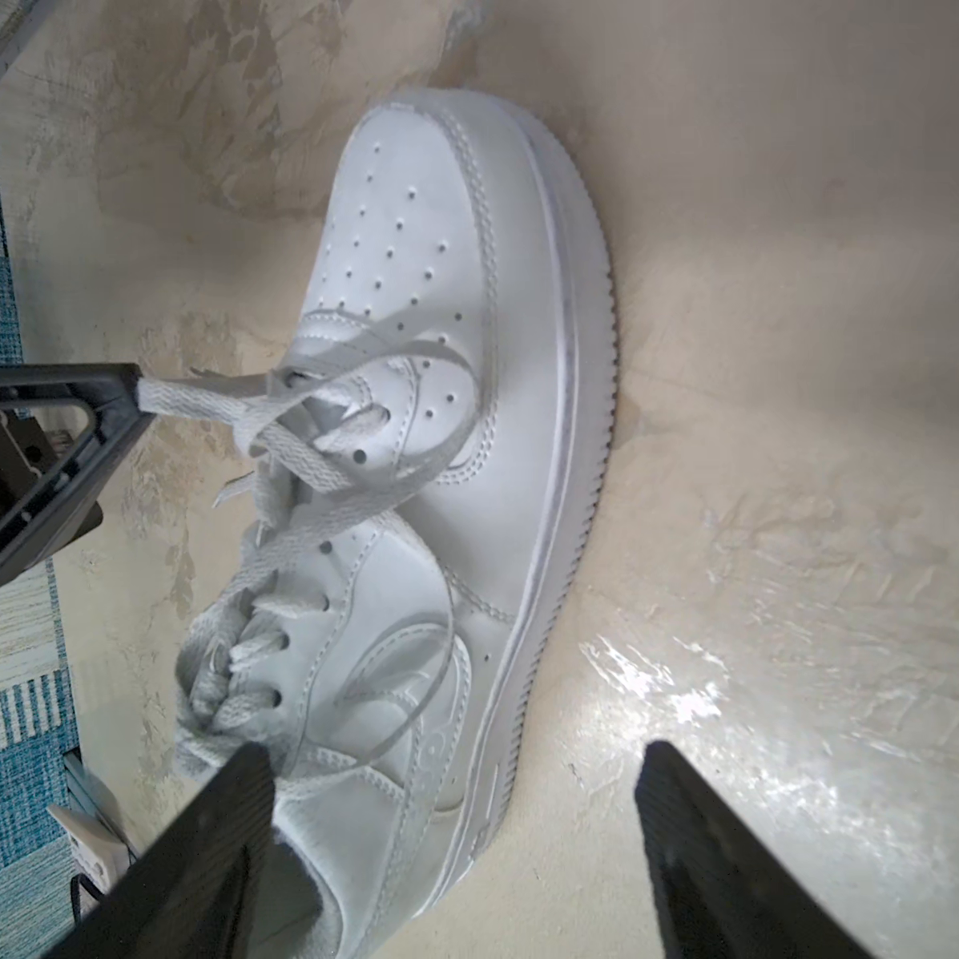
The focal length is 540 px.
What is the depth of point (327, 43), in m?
0.228
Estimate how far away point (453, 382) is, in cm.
14.2
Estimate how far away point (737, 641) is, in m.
0.159
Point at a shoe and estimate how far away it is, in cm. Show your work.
Position in the image: (423, 429)
Edge pixels: (356, 129), (425, 908)
Size in pixels = √((425 − 356)² + (908 − 129)²) = 782 px
Physical size ≈ 22.9 cm
Depth = focal length × physical size / size in pixels = 540 × 22.9 / 782 = 15.8 cm
